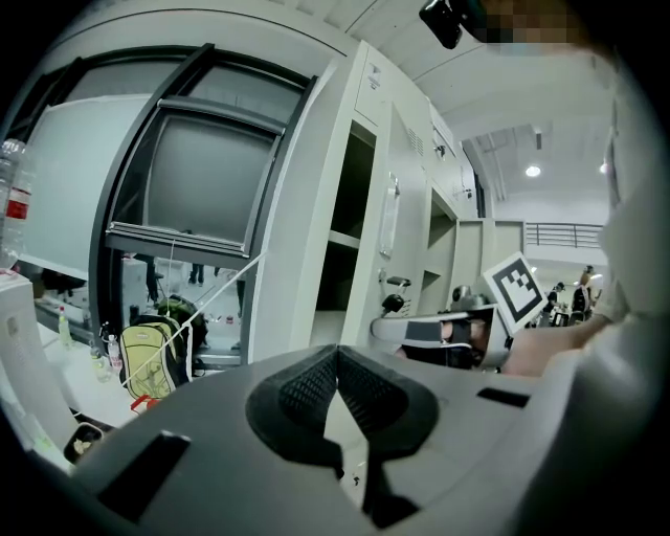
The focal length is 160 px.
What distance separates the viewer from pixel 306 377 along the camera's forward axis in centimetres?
6.7

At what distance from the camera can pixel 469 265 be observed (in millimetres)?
471

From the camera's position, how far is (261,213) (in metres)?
0.760

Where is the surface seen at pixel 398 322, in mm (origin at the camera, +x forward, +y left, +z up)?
(153, -65, -57)

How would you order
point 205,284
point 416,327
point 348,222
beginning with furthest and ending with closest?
point 205,284, point 348,222, point 416,327

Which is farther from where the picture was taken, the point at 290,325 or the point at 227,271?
the point at 227,271

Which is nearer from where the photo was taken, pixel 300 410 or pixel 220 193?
pixel 300 410

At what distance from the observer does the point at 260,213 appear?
0.762 metres

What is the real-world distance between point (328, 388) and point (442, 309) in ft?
2.035

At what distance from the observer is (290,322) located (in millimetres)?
214

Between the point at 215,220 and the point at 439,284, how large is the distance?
1126mm

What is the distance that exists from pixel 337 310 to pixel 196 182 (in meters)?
1.014

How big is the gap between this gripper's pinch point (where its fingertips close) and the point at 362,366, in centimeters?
3.5

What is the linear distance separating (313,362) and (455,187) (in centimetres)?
73.1

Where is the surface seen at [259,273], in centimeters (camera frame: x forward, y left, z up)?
(66.2, 33.6, -2.5)

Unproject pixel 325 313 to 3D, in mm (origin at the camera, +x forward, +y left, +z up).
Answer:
(488, 31, -144)

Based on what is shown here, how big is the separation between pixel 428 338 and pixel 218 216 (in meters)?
1.001

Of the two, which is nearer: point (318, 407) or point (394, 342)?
point (318, 407)

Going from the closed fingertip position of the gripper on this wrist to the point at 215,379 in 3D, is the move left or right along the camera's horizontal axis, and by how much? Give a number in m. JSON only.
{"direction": "left", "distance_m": 0.059}

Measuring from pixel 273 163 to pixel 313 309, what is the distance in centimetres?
89.5

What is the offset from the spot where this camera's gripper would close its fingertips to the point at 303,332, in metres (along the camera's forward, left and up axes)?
(0.104, 0.053, -0.039)

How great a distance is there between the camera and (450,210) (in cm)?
46.9

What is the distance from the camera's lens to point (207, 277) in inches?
32.57

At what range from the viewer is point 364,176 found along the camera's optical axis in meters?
0.419

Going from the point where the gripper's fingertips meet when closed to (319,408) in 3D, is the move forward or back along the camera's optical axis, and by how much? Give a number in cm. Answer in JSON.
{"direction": "back", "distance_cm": 3.2}

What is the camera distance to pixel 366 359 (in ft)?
0.268

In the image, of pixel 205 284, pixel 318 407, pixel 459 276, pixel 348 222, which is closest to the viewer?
pixel 318 407
